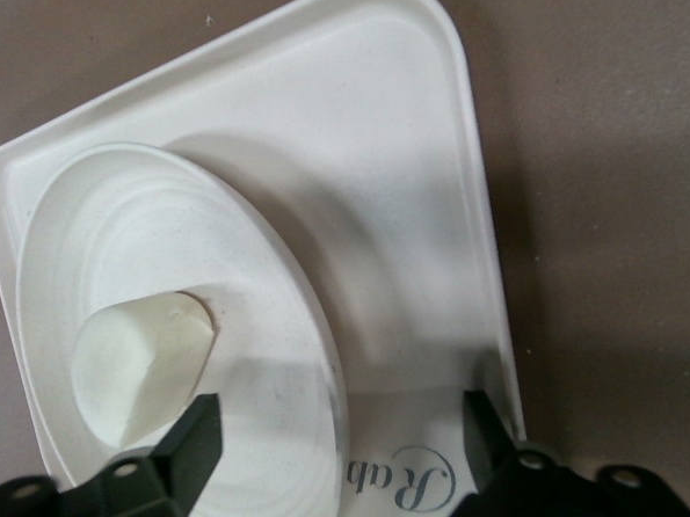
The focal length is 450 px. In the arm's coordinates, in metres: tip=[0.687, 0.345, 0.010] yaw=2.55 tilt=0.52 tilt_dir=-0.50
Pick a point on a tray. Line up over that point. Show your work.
Tray: pixel (331, 110)
Spot straight below the gripper: (342, 404)
Gap right in the picture ≈ -0.007 m
Gap up in the picture ≈ 0.105 m
Picture right, in the arm's axes = (cos(yaw), sin(yaw)) = (cos(2.55), sin(2.55)) = (-0.830, 0.558)
Picture up, in the arm's axes = (-sin(yaw), cos(yaw)) = (-0.558, -0.830)
Move = gap right × picture right + gap up × picture up = -0.007 × (-0.830, 0.558) + 0.105 × (-0.558, -0.830) = (-0.053, -0.091) m
New position = tip + move = (0.687, 0.345) + (-0.053, -0.091) = (0.634, 0.254) m
Distance to move = √((-0.053)² + (-0.091)²) = 0.105 m
Lined up to begin with (within 0.02 m)? 0.105 ≥ 0.02, so no
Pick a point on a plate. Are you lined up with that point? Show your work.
Plate: pixel (132, 221)
Spot straight below the gripper: (342, 404)
Gap right in the picture ≈ -0.115 m
Gap up in the picture ≈ 0.061 m
Picture right, in the arm's axes = (cos(yaw), sin(yaw)) = (cos(2.55), sin(2.55)) = (-0.830, 0.558)
Picture up, in the arm's axes = (-sin(yaw), cos(yaw)) = (-0.558, -0.830)
Move = gap right × picture right + gap up × picture up = -0.115 × (-0.830, 0.558) + 0.061 × (-0.558, -0.830) = (0.061, -0.115) m
New position = tip + move = (0.687, 0.345) + (0.061, -0.115) = (0.748, 0.230) m
Distance to move = √(0.061² + (-0.115)²) = 0.130 m
Lined up (within 0.02 m)? 0.130 ≥ 0.02, so no
